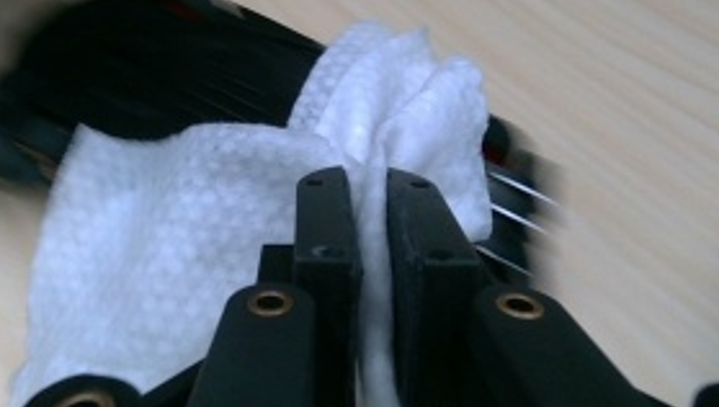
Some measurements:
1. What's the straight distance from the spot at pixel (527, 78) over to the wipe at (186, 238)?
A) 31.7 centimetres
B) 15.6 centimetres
B) 15.6 centimetres
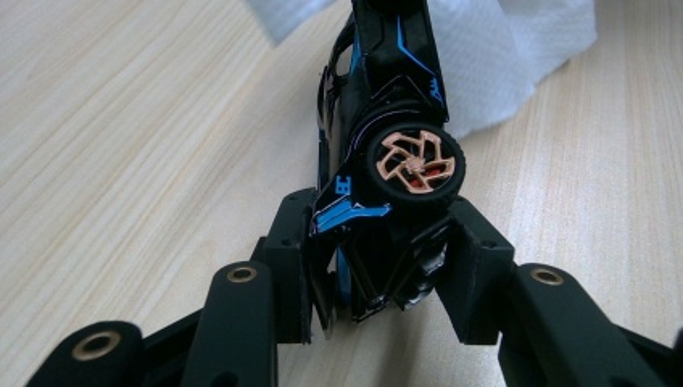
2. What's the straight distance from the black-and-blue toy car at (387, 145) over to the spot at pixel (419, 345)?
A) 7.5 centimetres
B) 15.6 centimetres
A) 7.5 centimetres
